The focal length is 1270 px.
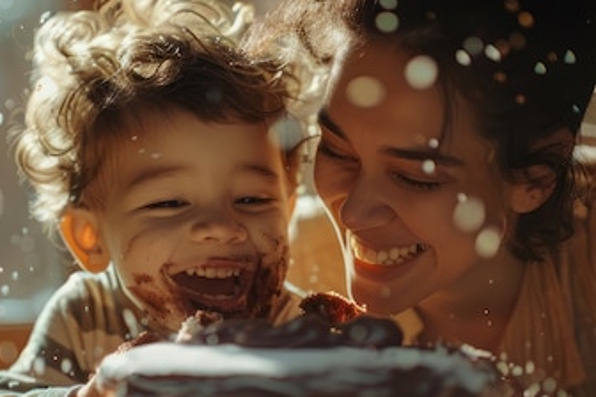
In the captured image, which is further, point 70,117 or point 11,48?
point 11,48

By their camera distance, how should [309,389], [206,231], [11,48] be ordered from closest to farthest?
1. [309,389]
2. [206,231]
3. [11,48]

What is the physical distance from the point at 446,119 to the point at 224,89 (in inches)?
6.2

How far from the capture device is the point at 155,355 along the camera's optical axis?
0.58 m

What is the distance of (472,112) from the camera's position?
91cm

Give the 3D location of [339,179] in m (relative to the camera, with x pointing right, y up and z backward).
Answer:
(0.03, 0.01, -0.91)

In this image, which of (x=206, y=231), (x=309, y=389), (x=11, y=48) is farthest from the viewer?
(x=11, y=48)

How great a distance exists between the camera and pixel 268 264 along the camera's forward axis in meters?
0.89

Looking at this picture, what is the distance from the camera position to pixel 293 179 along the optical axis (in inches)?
37.9

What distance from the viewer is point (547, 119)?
38.7 inches

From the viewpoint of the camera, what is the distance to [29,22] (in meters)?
1.26

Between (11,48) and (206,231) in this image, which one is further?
(11,48)

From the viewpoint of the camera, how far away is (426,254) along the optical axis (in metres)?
0.90

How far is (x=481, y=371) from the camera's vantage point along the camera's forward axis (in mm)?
591

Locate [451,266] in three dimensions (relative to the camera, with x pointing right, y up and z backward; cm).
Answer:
(11, -5, -93)

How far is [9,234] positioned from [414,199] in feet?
1.80

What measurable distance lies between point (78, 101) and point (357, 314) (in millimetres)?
303

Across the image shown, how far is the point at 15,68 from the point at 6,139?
8 centimetres

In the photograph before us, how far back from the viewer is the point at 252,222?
88 cm

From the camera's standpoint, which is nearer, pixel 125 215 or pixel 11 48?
pixel 125 215

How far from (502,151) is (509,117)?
0.03m

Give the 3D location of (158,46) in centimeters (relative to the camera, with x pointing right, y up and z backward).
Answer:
(-10, 11, -94)

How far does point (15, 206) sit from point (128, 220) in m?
0.35
